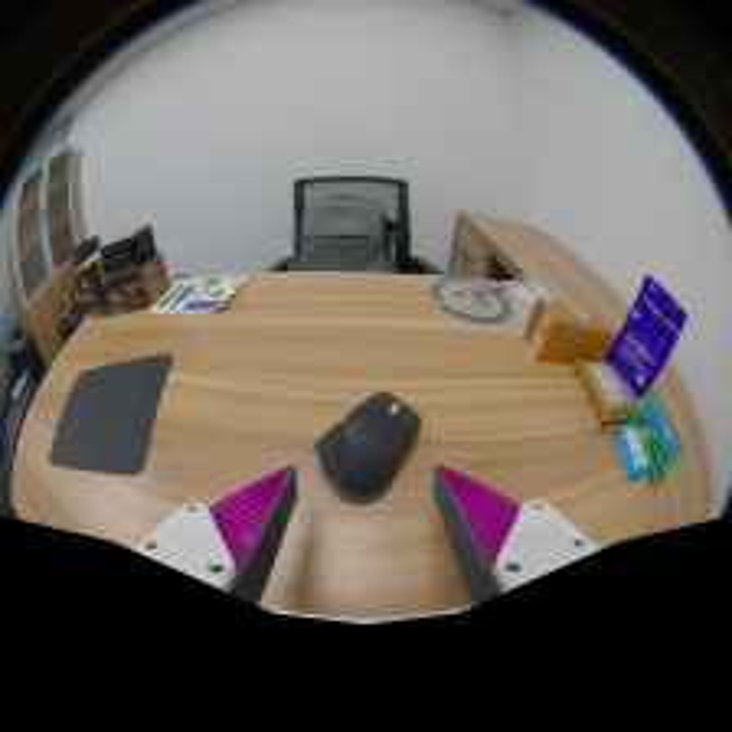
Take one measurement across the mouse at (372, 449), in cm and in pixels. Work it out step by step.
Physical size ≈ 6.4 cm
Edge pixels: (344, 421), (395, 472)
Size in the image = sqrt((395 - 344)^2 + (472 - 421)^2) = 72 px
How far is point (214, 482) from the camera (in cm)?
23.6
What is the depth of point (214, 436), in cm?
27.5
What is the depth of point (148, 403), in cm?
29.2
